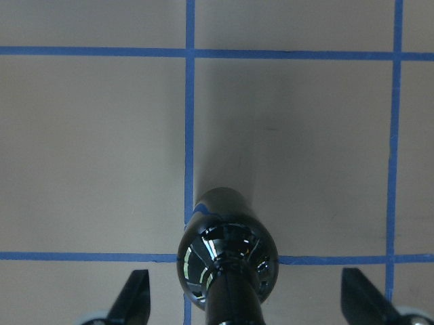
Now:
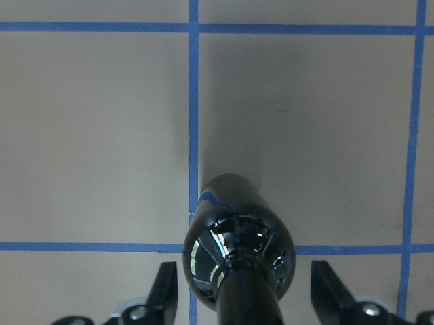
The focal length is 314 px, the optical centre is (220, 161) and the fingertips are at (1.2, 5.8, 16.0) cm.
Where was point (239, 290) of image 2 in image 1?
[225, 290]
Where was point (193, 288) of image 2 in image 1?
[187, 292]
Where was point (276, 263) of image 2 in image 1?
[260, 266]
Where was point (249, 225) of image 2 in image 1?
[237, 232]
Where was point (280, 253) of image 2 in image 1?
[264, 258]
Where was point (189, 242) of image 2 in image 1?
[182, 248]
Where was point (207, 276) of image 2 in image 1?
[197, 278]
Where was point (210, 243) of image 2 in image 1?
[201, 249]
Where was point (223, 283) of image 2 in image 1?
[211, 284]
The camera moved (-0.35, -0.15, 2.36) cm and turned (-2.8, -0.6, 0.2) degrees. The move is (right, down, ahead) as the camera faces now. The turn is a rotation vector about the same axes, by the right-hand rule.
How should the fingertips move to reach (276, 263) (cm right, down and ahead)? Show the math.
Same point in image 1: (260, 266)
Lens distortion: small
Corrected for the turn = (260, 266) rotated by (2.8, 0.6, -0.2) degrees = (263, 249)
Parallax in y = 249 - 263 = -14 px
Pixels from centre = 249 - 161 = 88 px
Depth = (focal length · move down - pixels from centre · move ahead) / parallax = (314 · (-0.15) - 88 · 2.36) / (-14) = (-47.1 - 207.68) / (-14) = -254.78 / (-14) = 18.2 cm
Right of the camera = (x - centre x) · depth / focal length = (276 - 220) · 18.2 / 314 = 3.2 cm
Down from the camera = (y - centre y) · depth / focal length = (263 - 161) · 18.2 / 314 = 5.9 cm
From the fingertips = (right, down, depth) - fingertips = (3.2, 5.9, 18.2) - (1.2, 5.8, 16.0) = (2.0, 0.1, 2.2) cm
Between the fingers? no
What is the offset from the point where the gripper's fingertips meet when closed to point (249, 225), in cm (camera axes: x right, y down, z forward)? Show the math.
Same point in image 1: (237, 232)
Lens distortion: small
Corrected for the turn = (237, 232) rotated by (2.8, 0.6, -0.2) degrees = (240, 216)
Parallax in x = 240 - 249 = -9 px, too small to triangulate
Estimated depth ≈ 18.3 cm
Right of the camera = (x - centre x) · depth / focal length = (249 - 220) · 18.3 / 314 = 1.7 cm
Down from the camera = (y - centre y) · depth / focal length = (225 - 161) · 18.3 / 314 = 3.7 cm
From the fingertips = (right, down, depth) - fingertips = (1.7, 3.7, 18.3) - (1.2, 5.8, 16.0) = (0.5, -2.1, 2.3) cm
Between the fingers? no
